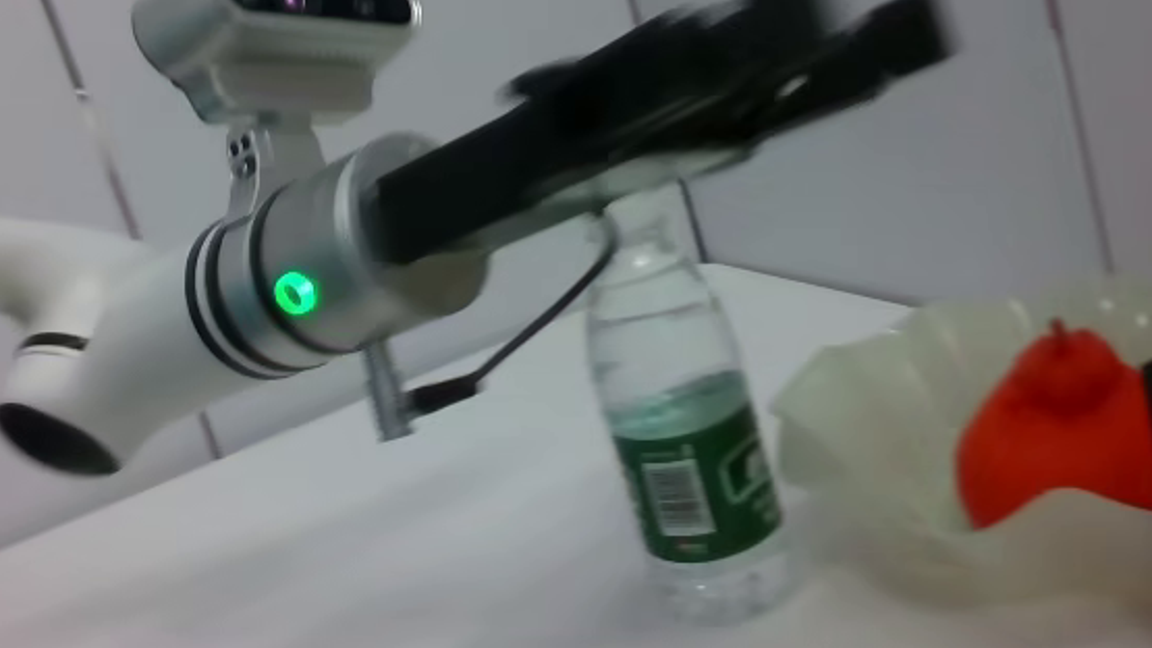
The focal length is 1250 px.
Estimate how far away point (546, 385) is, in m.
0.831
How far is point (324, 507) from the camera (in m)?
0.740
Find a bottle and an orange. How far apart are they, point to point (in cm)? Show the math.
Bottle: pixel (679, 424), depth ≈ 48.4 cm
Orange: pixel (1059, 424), depth ≈ 47.7 cm
Difference in the image plane ≈ 14.1 cm
Depth difference = 48.4 - 47.7 = 0.7 cm
Total distance = sqrt(difference in the image plane^2 + depth difference^2) = sqrt(14.1^2 + 0.7^2) = 14.1 cm
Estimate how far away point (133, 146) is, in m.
0.851
